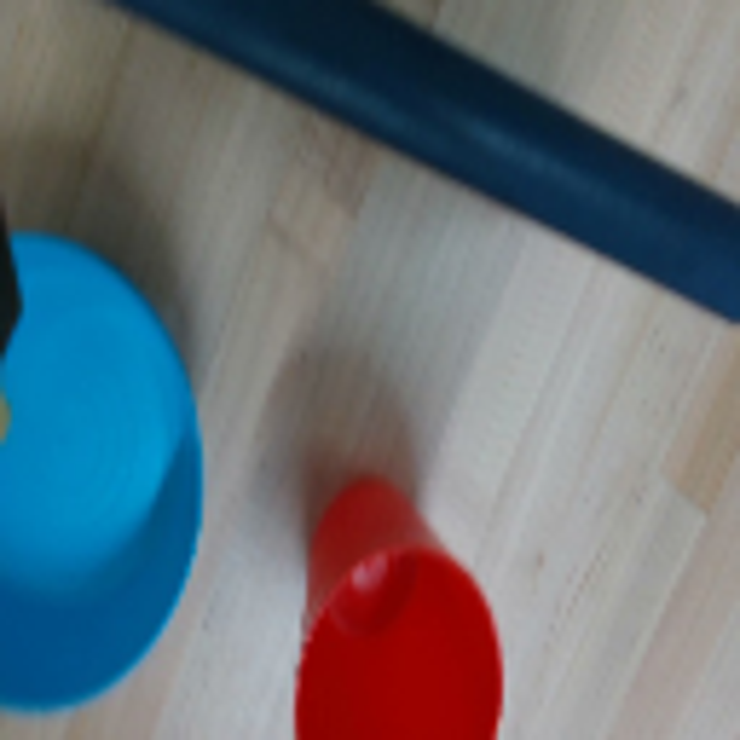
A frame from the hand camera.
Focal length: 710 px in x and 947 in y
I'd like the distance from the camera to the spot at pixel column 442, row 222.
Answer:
about 32.3 centimetres
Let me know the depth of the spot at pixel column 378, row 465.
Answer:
about 33.6 centimetres
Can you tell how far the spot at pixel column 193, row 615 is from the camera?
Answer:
about 33.7 centimetres
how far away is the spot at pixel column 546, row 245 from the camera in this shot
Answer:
about 33.0 centimetres
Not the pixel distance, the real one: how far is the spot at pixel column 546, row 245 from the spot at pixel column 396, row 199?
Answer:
about 7.2 centimetres
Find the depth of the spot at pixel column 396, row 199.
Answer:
about 31.9 centimetres
